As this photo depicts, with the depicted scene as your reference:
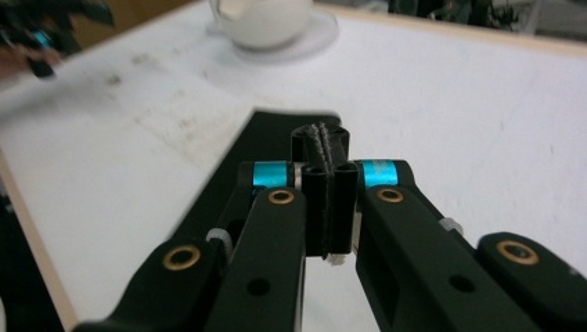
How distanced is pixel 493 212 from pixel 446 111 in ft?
0.40

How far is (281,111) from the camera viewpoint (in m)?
0.34

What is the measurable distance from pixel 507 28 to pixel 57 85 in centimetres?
203.8

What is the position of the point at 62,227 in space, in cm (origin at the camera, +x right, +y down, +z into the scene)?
(-21.0, 5.7, 27.2)

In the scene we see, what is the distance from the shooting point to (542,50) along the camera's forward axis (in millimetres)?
344

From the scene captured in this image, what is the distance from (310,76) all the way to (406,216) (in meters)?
0.34

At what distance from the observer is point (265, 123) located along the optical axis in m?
0.30

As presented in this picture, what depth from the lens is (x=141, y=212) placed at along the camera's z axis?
270 mm

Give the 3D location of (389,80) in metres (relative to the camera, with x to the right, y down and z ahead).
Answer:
(0.113, -0.099, 0.350)

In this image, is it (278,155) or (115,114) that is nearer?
(278,155)

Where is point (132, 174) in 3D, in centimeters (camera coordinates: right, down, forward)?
(-16.6, 1.0, 30.8)

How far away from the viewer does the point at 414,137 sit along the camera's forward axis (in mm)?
279

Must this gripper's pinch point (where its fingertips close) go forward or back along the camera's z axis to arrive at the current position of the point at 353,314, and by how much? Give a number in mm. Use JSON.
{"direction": "forward", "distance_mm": 71}

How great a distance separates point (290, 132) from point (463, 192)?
0.503 feet

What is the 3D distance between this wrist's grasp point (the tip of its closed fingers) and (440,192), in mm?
161

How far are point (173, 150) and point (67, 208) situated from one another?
0.11 metres

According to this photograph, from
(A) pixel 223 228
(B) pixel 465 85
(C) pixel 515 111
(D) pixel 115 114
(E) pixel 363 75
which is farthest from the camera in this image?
(D) pixel 115 114

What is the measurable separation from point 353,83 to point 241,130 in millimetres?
150

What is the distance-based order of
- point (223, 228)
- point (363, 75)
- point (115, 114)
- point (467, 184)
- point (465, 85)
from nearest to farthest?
point (223, 228)
point (467, 184)
point (465, 85)
point (363, 75)
point (115, 114)

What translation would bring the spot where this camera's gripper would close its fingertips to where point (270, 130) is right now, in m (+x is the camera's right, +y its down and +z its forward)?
(-0.031, -0.040, 0.179)

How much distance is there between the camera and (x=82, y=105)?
432 mm

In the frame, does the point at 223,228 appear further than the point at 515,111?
No

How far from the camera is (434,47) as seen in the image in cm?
38.7

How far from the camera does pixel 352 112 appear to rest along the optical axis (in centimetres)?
32.0

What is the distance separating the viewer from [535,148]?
0.814 ft

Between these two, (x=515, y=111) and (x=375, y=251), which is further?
(x=515, y=111)

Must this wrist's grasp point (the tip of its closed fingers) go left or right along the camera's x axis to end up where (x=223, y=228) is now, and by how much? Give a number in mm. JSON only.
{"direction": "left", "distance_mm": 26}
